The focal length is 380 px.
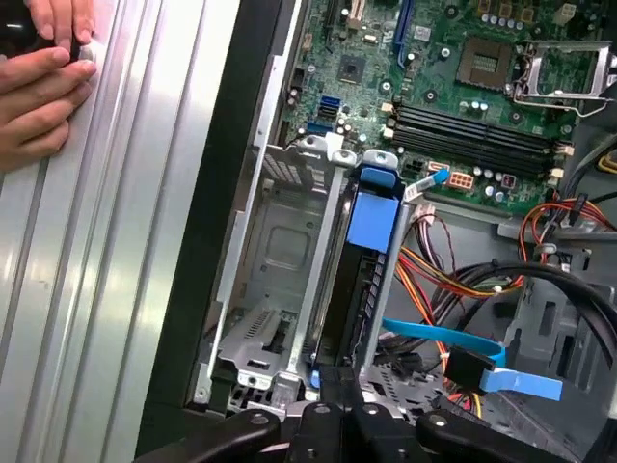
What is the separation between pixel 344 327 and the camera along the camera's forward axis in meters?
0.193

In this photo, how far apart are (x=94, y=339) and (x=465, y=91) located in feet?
1.327

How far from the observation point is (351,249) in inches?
7.61

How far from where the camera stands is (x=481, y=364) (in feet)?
0.465

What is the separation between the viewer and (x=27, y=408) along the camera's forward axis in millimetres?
361

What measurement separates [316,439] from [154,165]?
32.1 cm

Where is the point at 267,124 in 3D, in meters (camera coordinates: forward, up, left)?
(0.180, 0.053, 0.019)

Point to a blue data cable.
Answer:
(452, 338)

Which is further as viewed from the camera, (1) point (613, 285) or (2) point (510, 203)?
(2) point (510, 203)

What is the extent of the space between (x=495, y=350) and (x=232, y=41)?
19.2 centimetres

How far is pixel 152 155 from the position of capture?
0.355m

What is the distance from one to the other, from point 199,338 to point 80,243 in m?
0.248

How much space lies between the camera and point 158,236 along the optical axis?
14.02 inches

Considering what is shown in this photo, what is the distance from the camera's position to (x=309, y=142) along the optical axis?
0.189 meters

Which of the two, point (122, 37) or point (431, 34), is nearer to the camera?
point (431, 34)

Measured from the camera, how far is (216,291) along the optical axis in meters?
0.181

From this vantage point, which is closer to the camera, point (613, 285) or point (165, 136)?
point (613, 285)

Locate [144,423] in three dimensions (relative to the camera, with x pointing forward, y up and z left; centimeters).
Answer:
(17.8, -8.8, 7.7)
